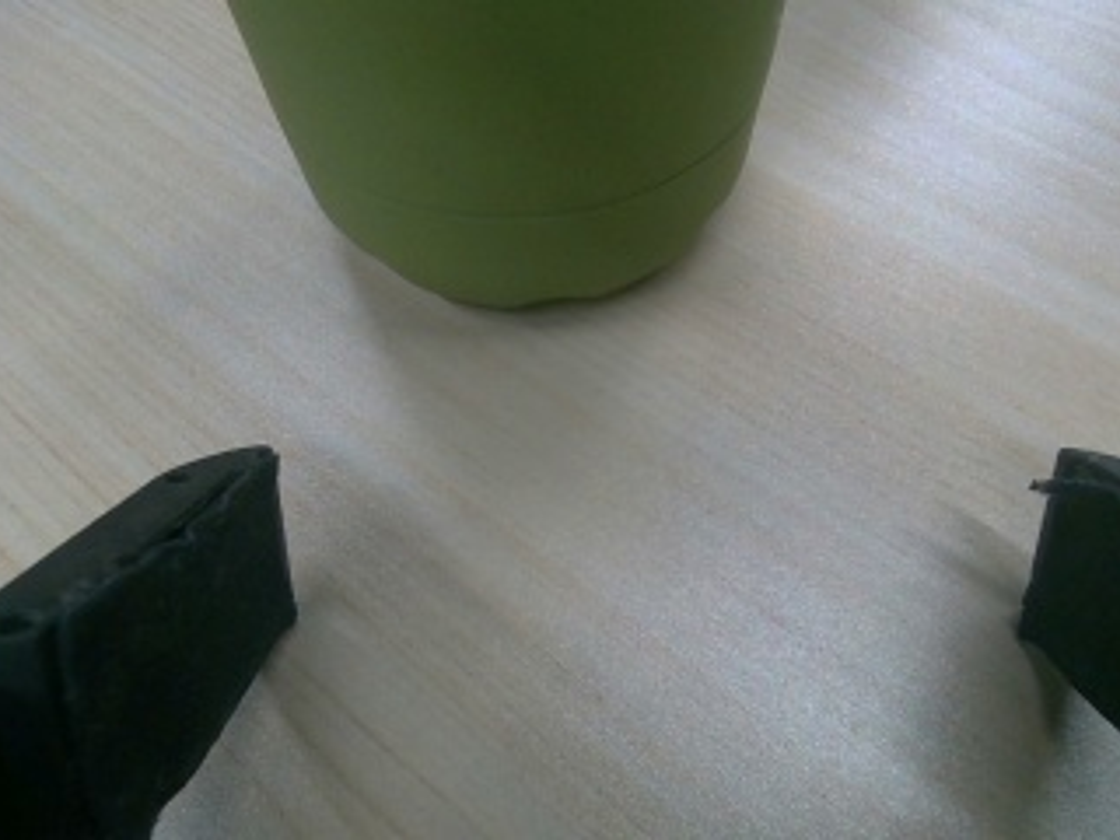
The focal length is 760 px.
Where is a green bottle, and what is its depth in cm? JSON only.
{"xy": [519, 131], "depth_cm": 8.0}
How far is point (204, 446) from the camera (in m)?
0.11
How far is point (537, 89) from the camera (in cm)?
7.6
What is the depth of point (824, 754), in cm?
9.0
